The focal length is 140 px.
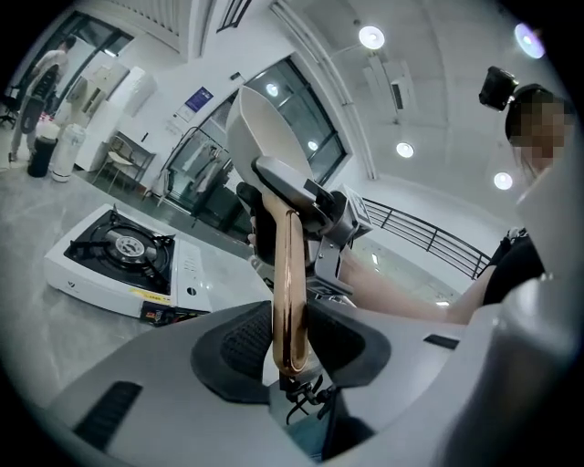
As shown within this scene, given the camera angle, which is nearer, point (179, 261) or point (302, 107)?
point (179, 261)

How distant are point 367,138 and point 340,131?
84.4 cm

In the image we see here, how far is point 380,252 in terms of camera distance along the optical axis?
3.552 m

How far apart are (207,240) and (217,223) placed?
43.0cm

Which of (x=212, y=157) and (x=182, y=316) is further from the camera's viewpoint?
(x=212, y=157)

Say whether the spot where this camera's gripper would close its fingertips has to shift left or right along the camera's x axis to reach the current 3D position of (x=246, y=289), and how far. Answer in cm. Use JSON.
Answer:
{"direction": "left", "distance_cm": 18.7}

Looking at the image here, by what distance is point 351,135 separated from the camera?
3318mm

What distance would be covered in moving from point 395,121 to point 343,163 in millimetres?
1848

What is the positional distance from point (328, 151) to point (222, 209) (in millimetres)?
3286

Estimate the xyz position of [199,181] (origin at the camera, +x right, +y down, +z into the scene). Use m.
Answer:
(-1.405, -0.827, 1.890)

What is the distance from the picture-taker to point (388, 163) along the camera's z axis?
11.475ft

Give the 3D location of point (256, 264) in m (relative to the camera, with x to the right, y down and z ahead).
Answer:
(-0.313, 0.320, 1.341)

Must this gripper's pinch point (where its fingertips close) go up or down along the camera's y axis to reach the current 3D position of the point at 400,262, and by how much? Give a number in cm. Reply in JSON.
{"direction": "down", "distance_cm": 74.3}

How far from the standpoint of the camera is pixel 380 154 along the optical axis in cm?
344.3

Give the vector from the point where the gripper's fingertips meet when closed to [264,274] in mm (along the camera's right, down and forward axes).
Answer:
(-489, 773, 2573)

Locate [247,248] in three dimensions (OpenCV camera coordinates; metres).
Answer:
(-1.014, 0.390, 3.373)

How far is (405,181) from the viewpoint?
3.505 meters

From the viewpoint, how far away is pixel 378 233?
3.711 meters

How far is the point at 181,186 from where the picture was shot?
6.940 feet

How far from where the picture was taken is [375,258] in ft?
11.756

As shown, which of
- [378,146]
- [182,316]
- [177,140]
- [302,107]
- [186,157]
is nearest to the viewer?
[182,316]

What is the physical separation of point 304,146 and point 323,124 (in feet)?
3.077

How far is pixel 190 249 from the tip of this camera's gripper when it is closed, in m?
0.393

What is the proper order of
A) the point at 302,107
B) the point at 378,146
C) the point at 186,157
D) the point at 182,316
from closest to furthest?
the point at 182,316 → the point at 186,157 → the point at 302,107 → the point at 378,146

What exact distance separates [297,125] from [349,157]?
1.922 metres

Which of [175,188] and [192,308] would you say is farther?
[175,188]

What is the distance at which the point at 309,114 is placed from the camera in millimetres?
2804
